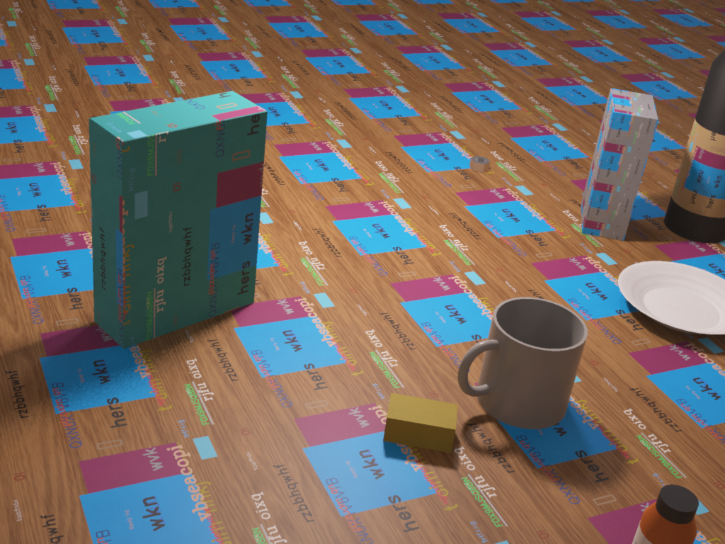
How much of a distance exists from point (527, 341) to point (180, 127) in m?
0.408

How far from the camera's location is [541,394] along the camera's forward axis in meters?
0.943

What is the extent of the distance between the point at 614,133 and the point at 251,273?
51.0 centimetres

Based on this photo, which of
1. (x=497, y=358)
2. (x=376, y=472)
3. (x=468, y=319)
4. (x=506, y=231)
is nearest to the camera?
(x=376, y=472)

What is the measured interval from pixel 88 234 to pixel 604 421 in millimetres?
632

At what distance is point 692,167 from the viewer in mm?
1324

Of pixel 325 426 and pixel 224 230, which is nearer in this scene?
pixel 325 426

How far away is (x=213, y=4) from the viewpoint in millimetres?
2033

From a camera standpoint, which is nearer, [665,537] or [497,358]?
[665,537]

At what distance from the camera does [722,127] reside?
127.6 centimetres

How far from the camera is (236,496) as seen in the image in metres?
0.842

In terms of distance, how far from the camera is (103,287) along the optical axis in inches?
39.16

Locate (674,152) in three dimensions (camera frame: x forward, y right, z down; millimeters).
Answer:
(1628, 512, -196)

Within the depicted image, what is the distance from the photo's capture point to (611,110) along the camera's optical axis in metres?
1.274

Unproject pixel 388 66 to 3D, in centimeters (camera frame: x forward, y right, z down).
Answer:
(182.8, 4.8, -37.8)

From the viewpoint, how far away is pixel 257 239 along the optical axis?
1.057m

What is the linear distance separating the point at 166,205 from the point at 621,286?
1.824 ft
